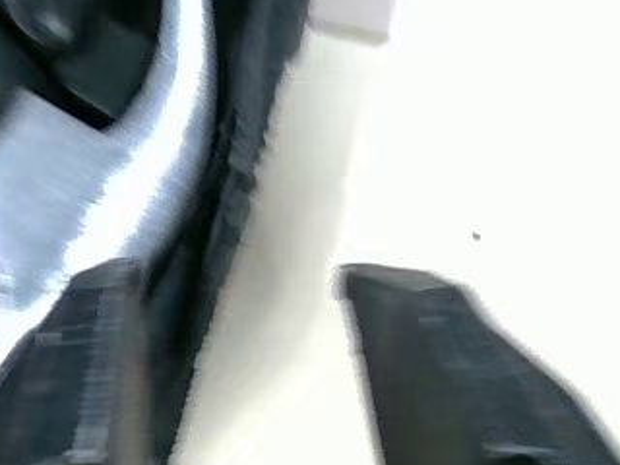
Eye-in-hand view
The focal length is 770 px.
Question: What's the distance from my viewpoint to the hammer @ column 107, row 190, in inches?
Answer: roughly 4.7 inches

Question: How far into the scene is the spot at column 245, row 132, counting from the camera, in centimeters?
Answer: roughly 12.4 centimeters

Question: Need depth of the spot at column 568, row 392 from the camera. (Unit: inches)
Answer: roughly 3.0 inches

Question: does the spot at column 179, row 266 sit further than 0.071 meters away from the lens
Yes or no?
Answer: yes

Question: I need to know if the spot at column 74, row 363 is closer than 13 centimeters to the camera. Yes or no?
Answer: yes

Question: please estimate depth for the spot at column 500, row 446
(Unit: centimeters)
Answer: roughly 6.9 centimeters

